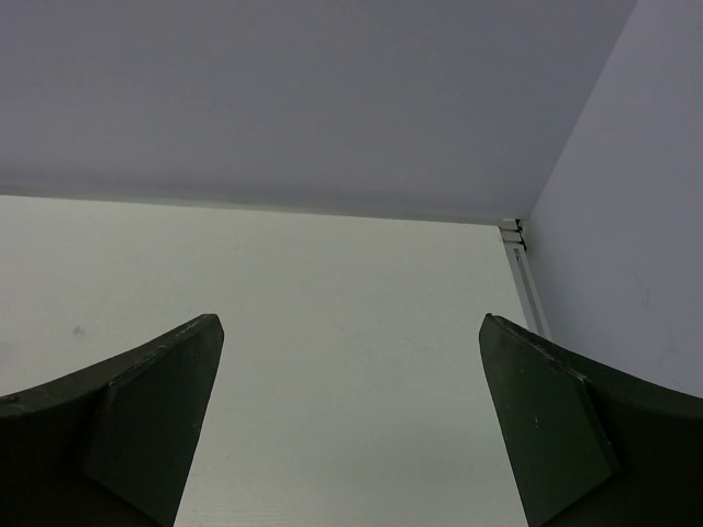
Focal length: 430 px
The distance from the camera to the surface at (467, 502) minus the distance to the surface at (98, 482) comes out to 37.7 centimeters.
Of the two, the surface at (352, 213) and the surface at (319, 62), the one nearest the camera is the surface at (319, 62).
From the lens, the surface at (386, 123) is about 65.6 centimeters away.
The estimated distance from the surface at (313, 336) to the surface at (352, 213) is 28.4 centimeters.
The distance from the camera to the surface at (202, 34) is 55.9 centimeters.
